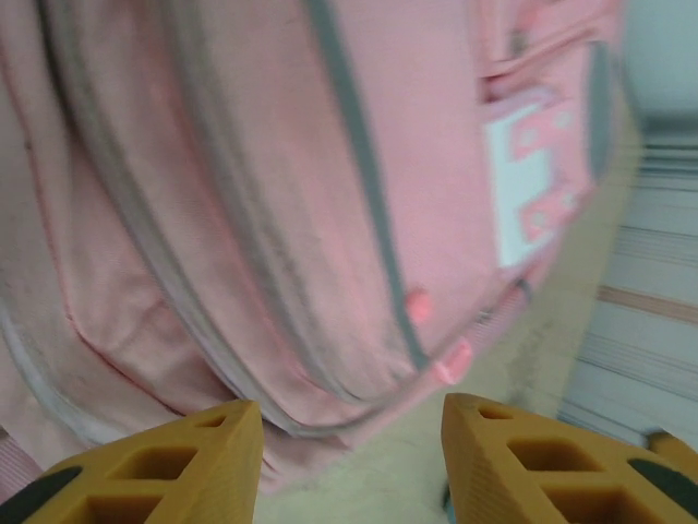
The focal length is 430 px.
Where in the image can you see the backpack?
(274,197)

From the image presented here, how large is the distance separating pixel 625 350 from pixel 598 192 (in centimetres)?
27.2

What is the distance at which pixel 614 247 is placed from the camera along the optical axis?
0.688m

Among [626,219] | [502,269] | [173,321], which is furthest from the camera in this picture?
[626,219]

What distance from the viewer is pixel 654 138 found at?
2.353ft

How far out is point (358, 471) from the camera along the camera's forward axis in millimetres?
335

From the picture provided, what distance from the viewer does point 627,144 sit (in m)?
0.618

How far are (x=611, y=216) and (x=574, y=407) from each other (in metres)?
0.312

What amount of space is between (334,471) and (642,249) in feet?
2.111

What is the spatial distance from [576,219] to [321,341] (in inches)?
18.93

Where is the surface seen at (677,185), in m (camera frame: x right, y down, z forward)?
(0.534, -0.124, 0.680)

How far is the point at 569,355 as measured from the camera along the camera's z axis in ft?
2.100

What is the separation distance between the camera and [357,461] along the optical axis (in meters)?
0.331

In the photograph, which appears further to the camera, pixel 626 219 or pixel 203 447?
pixel 626 219

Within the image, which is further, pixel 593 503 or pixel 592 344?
pixel 592 344

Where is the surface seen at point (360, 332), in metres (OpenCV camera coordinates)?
(0.007, 0.031, 0.187)

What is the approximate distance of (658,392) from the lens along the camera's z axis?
63.0 centimetres

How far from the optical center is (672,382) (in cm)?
62.3
